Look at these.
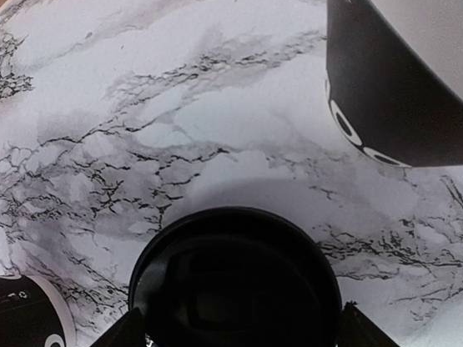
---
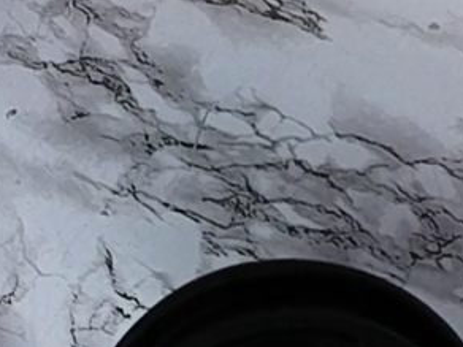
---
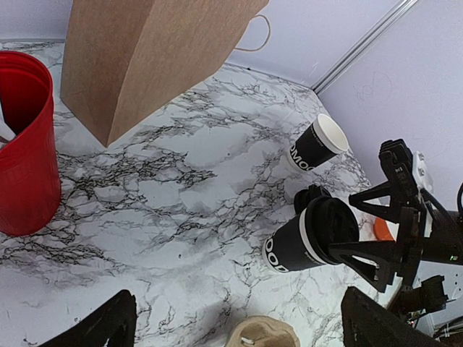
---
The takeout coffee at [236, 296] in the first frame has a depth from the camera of 9cm.
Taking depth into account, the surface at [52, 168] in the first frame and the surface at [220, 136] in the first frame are 11cm apart.
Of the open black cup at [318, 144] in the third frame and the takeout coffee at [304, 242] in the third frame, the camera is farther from the open black cup.
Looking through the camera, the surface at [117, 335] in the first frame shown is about 7cm away.
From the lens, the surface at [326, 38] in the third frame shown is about 65cm away.
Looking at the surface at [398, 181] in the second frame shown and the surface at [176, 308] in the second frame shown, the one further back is the surface at [398, 181] in the second frame shown.
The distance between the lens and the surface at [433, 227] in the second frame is 23cm.
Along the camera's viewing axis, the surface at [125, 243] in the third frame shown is 26cm out.
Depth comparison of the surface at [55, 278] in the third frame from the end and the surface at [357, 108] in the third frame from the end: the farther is the surface at [55, 278] in the third frame from the end.
